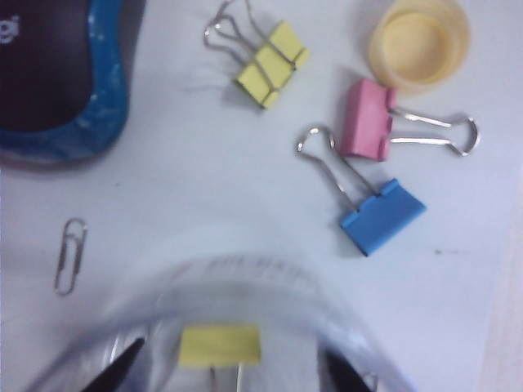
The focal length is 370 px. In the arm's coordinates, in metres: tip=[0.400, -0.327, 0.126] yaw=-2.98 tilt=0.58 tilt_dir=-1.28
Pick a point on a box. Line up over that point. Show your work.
Box: at (246, 282)
Where the gripper would land: (251, 309)
Gap right in the picture ≈ -0.002 m
Gap up in the picture ≈ 0.010 m
Picture right, in the arm's axes = (cos(yaw), sin(yaw)) = (cos(-2.98), sin(-2.98)) = (-0.987, -0.161)
Picture up, in the arm's axes = (-sin(yaw), cos(yaw)) = (0.161, -0.987)
Move = gap right * picture right + gap up * picture up = -0.002 * (-0.987, -0.161) + 0.010 * (0.161, -0.987) = (0.004, -0.010) m
Target = tip + move = (0.400, -0.327) + (0.004, -0.010) = (0.404, -0.337) m
Length of the move = sqrt(0.004^2 + (-0.010)^2) = 0.011 m
Lined up before moving (within 0.02 m)? 0.011 < 0.02, so yes
